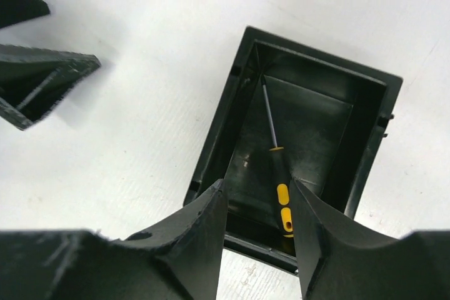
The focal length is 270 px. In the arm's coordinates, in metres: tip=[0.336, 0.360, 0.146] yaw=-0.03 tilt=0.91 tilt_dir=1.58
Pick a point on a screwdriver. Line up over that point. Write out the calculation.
Screwdriver: at (280, 172)
Where the gripper would land: (266, 174)
Gap right in the image ≈ 0.013 m
Gap up in the image ≈ 0.002 m
Image right, in the arm's axes = (cos(yaw), sin(yaw)) = (cos(-0.03), sin(-0.03)) = (1.000, -0.030)
Image up, in the arm's axes = (-sin(yaw), cos(yaw)) = (0.030, 1.000)
Move = gap right · image right + gap up · image up = 0.013 · (1.000, -0.030) + 0.002 · (0.030, 1.000) = (0.013, 0.002) m
Target = tip + move = (0.336, 0.360) + (0.013, 0.002) = (0.349, 0.362) m
Length of the move = √(0.013² + 0.002²) = 0.013 m
Already lined up (within 0.02 m)? 0.013 < 0.02, so yes
